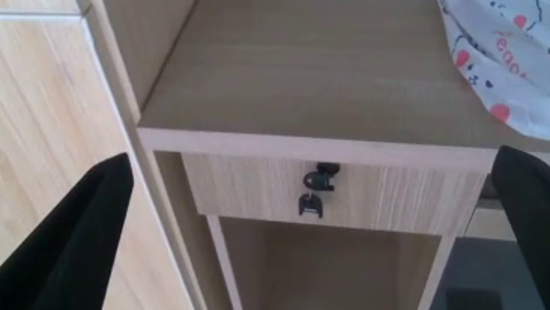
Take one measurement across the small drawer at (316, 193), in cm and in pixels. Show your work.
Real size ~ 28.7 cm
Opposite edges: (191, 185), (474, 204)
Size in the image = sqrt((474 - 191)**2 + (204 - 185)**2) = 284 px
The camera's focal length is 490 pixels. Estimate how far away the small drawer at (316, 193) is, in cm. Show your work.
Depth = focal length * real size / size in the image = 490 * 28.7 / 284 = 49.5 cm
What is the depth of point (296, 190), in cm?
49.6
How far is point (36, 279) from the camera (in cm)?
9.4
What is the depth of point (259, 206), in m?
0.53
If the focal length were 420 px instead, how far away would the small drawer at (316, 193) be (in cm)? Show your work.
Depth = focal length * real size / size in the image = 420 * 28.7 / 284 = 42.4 cm
